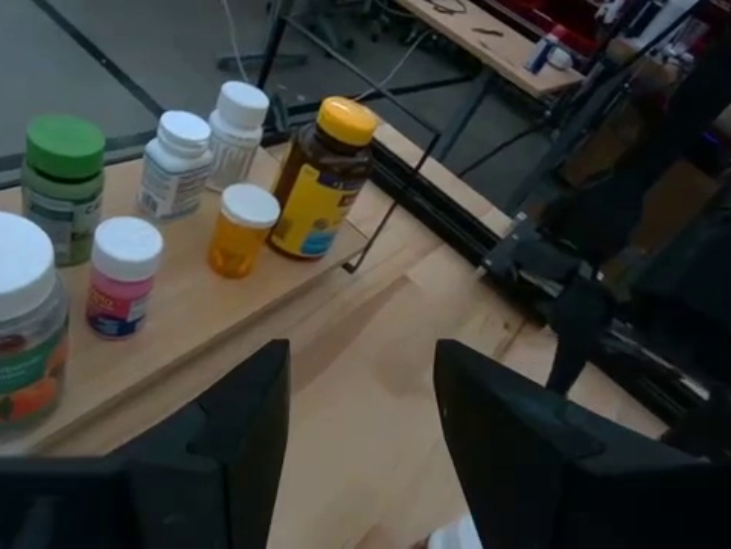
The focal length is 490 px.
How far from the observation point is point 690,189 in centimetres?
236.2

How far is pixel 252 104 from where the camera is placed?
0.418 meters

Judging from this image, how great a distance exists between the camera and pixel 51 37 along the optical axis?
2080 mm

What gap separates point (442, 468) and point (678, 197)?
2470 mm

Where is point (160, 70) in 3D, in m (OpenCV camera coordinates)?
(-0.988, -0.980, 2.297)

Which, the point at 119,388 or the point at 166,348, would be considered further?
the point at 166,348

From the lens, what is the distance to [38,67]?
190.2 cm

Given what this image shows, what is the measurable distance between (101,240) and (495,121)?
12.384 ft

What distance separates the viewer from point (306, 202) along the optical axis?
399 millimetres

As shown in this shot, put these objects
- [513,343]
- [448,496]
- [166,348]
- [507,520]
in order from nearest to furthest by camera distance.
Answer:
[507,520] < [166,348] < [448,496] < [513,343]

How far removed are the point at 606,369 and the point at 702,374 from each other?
394mm

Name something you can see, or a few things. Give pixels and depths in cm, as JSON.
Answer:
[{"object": "yellow cap", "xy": [347, 121], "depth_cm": 37.6}]

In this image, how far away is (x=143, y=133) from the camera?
75.14 inches

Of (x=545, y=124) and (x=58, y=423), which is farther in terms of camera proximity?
(x=545, y=124)

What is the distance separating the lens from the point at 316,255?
1.465ft

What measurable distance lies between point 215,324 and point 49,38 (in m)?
2.413

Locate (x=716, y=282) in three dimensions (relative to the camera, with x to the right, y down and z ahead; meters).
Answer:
(0.169, 0.004, 0.252)

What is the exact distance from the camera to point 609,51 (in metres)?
2.211
